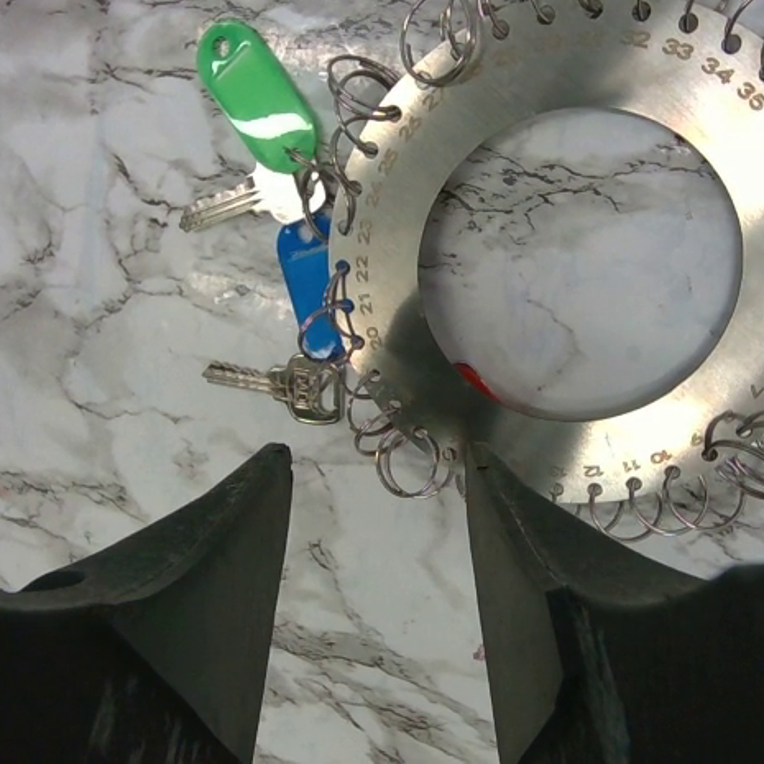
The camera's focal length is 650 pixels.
Would turning the camera left reduce the error in centring the green-tagged key at <250, 82>?
A) no B) yes
B) yes
If a level laser beam moves upward across the image from its bottom, which of the blue key at <301, 250> or the green-tagged key at <250, 82> does it cross first?
A) the green-tagged key B) the blue key
B) the blue key
